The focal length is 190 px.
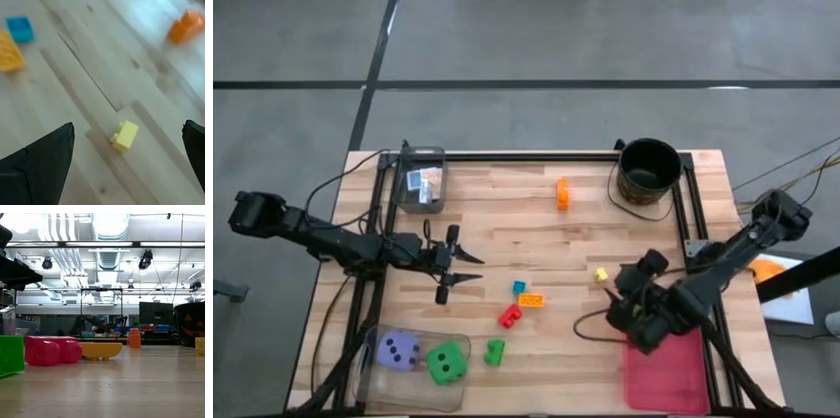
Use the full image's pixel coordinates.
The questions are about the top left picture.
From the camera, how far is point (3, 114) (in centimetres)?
25.7

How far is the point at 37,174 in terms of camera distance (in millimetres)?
67

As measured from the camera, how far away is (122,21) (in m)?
0.358

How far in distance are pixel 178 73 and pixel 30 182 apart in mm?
324

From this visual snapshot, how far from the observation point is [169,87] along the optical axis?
0.316 meters

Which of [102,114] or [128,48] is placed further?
[128,48]

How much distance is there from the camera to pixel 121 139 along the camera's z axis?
0.236 metres

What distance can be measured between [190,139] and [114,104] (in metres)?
0.195

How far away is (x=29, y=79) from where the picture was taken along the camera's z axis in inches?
11.10

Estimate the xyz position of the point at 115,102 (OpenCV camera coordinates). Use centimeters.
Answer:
(2.1, -0.1, 28.9)

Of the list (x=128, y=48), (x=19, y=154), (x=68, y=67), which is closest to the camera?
(x=19, y=154)

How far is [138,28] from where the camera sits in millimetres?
357

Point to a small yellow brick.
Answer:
[125, 135]

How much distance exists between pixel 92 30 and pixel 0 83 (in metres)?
0.177

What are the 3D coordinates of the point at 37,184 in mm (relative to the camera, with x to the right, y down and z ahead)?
(-23, 29, 68)

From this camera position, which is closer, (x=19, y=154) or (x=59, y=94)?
(x=19, y=154)

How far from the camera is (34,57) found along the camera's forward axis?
29.7cm

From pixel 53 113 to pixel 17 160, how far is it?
8.10 inches
